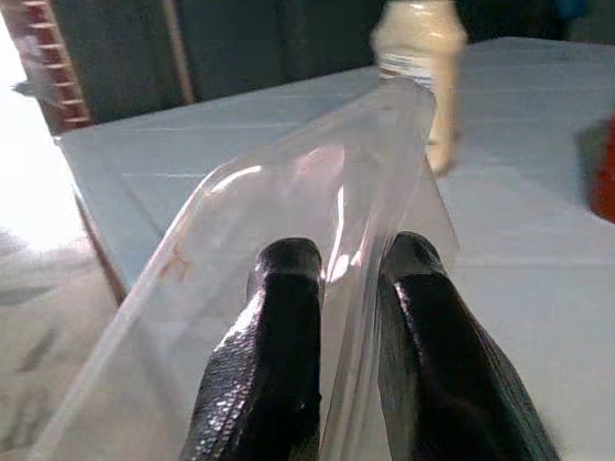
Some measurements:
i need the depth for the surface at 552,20 86cm
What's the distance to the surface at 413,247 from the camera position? 9cm
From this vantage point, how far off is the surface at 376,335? 9cm
